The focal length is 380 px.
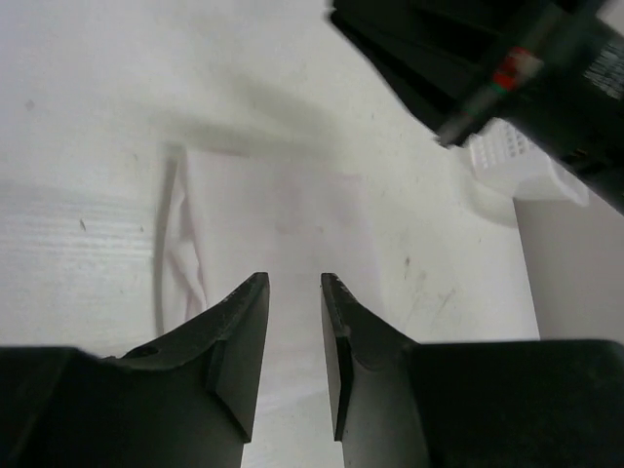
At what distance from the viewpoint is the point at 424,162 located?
0.469 m

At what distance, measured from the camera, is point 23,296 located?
17.2 cm

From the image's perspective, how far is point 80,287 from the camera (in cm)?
18.8

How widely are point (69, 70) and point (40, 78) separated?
16 millimetres

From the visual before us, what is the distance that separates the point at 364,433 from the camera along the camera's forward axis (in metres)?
0.060

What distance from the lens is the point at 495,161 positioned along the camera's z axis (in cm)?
53.8

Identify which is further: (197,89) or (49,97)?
(197,89)

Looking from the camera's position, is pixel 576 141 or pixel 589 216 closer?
pixel 576 141

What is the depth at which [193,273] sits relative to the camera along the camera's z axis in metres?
0.231

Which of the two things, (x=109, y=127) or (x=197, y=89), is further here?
(x=197, y=89)

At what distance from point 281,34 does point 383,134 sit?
5.91 inches

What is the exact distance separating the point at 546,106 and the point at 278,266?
0.610 feet

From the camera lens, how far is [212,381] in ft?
0.218

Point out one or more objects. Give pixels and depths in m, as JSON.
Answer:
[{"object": "clothes", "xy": [284, 219], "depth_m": 0.290}]

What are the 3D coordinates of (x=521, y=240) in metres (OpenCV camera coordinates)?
(0.393, 0.002, 0.686)

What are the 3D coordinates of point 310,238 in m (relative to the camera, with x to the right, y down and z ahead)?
(0.005, -0.001, 0.306)

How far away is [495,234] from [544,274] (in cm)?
18.6

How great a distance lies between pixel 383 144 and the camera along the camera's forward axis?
1.346ft
